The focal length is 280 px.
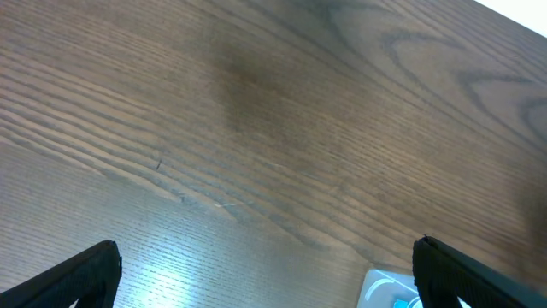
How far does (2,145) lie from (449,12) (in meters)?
0.51

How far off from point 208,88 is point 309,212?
17.0cm

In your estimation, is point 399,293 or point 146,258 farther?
point 399,293

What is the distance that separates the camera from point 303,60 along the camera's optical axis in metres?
0.31

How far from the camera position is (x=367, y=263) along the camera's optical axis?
31.1 centimetres

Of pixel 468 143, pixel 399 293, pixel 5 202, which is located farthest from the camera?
pixel 468 143

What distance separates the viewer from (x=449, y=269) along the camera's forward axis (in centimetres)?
7.3

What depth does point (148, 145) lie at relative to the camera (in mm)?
277

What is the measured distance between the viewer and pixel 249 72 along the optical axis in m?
0.30

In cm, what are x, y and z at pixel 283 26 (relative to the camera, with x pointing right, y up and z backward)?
(0.8, 14.1, -30.7)

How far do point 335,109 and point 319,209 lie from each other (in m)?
0.11

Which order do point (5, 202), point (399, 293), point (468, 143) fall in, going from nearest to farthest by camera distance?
point (5, 202) → point (399, 293) → point (468, 143)

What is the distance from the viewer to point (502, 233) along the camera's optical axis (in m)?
0.34

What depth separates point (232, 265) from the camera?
28.6 cm

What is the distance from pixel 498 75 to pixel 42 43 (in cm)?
52.0

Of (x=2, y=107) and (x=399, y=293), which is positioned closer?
(x=2, y=107)

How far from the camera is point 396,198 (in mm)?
321

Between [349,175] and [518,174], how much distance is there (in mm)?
232

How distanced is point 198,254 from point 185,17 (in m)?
0.24

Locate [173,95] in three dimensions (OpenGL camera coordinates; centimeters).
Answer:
(-10.5, 6.0, -28.3)

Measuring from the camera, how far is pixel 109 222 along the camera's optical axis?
0.27 metres

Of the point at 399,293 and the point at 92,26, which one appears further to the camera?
the point at 399,293

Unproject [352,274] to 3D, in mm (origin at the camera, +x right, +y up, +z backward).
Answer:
(85, -133, -308)
